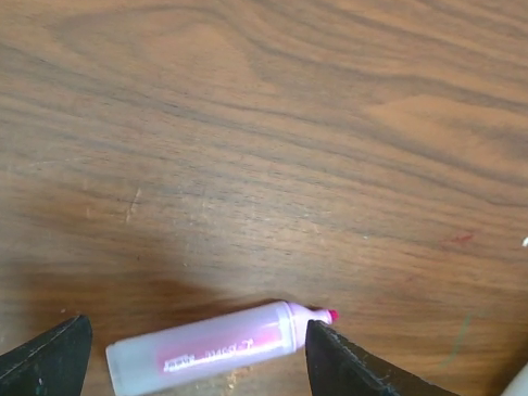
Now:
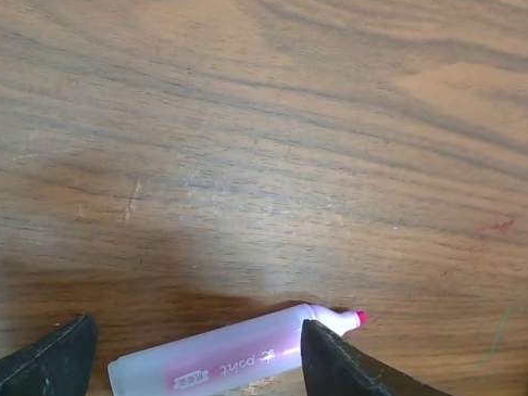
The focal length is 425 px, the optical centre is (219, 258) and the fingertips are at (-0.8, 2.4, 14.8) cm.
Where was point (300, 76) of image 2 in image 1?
[282, 102]
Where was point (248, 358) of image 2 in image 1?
[230, 347]
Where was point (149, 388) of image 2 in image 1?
[142, 370]
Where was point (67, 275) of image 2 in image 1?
[74, 267]
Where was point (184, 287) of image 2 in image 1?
[176, 282]
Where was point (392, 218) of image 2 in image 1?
[362, 228]
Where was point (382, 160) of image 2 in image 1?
[354, 176]
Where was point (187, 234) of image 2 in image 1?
[180, 236]
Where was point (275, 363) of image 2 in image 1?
[254, 354]
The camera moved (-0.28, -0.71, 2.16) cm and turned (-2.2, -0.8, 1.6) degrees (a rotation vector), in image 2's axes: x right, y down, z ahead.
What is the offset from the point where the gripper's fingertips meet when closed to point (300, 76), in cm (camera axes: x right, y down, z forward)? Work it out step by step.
Match in image 1: (282, 102)
Lens distortion: small
Corrected for the turn = (282, 102) rotated by (2.2, 0.8, -1.6) degrees = (284, 81)
Parallax in x = 284 - 300 = -16 px
Pixels from centre = 284 - 219 = 65 px
Depth = (focal length · move right - pixels from centre · move ahead) / parallax = (425 · (-0.28) - 65 · 2.16) / (-16) = (-119 - 140.4) / (-16) = -259.4 / (-16) = 16.2 cm
Right of the camera = (x - centre x) · depth / focal length = (300 - 219) · 16.2 / 425 = 3.1 cm
Down from the camera = (y - centre y) · depth / focal length = (76 - 258) · 16.2 / 425 = -6.9 cm
From the fingertips = (right, down, depth) - fingertips = (3.1, -6.9, 16.2) - (-0.8, 2.4, 14.8) = (3.9, -9.3, 1.4) cm
Would closing now pinch that exact spot? no
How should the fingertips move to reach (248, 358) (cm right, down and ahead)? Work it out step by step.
Match in image 1: (230, 347)
Lens distortion: small
Corrected for the turn = (230, 347) rotated by (2.2, 0.8, -1.6) degrees = (238, 330)
Parallax in y = 330 - 358 = -28 px
Pixels from centre = 330 - 258 = 72 px
Depth = (focal length · move down - pixels from centre · move ahead) / parallax = (425 · (-0.71) - 72 · 2.16) / (-28) = (-301.75 - 155.52) / (-28) = -457.27 / (-28) = 16.3 cm
Right of the camera = (x - centre x) · depth / focal length = (248 - 219) · 16.3 / 425 = 1.1 cm
Down from the camera = (y - centre y) · depth / focal length = (358 - 258) · 16.3 / 425 = 3.8 cm
From the fingertips = (right, down, depth) - fingertips = (1.1, 3.8, 16.3) - (-0.8, 2.4, 14.8) = (1.9, 1.4, 1.5) cm
Would closing now pinch that exact spot? no
